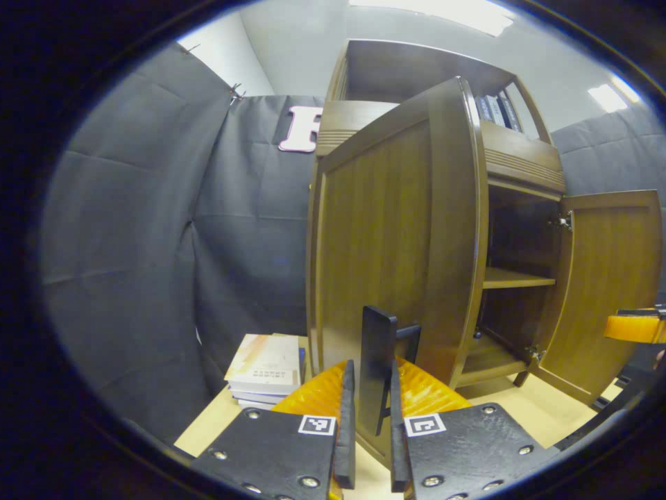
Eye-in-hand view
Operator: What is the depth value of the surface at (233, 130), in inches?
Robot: About 34.5 in
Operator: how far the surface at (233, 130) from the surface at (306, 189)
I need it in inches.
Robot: About 21.8 in
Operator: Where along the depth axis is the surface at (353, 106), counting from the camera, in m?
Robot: About 0.360 m
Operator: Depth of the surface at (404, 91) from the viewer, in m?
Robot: About 0.585 m
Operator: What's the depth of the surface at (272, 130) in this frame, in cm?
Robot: About 90.8 cm
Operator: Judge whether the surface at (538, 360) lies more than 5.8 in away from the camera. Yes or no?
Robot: Yes
